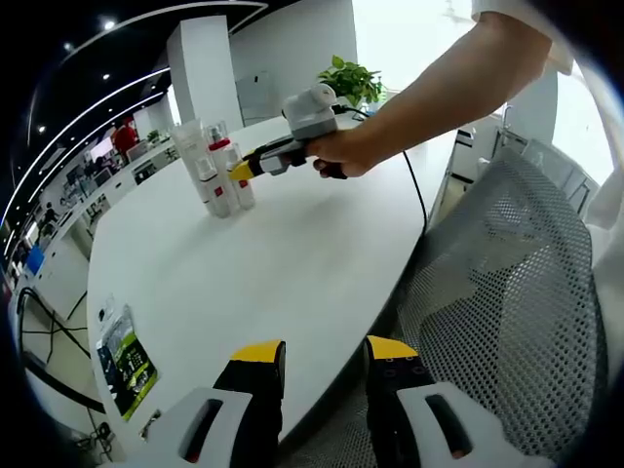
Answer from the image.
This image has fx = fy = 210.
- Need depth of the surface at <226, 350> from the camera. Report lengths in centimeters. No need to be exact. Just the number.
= 17
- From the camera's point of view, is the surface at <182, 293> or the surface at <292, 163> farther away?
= surface at <292, 163>
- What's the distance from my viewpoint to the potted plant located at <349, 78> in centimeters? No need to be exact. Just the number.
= 80
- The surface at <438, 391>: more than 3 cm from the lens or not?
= Yes
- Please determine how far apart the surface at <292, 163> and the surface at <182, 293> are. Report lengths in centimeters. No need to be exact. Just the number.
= 24
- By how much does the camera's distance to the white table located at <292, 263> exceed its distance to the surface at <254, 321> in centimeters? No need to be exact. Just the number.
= 5
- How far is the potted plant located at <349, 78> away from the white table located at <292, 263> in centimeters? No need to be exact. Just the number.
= 106
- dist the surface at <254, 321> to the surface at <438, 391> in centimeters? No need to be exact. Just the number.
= 18
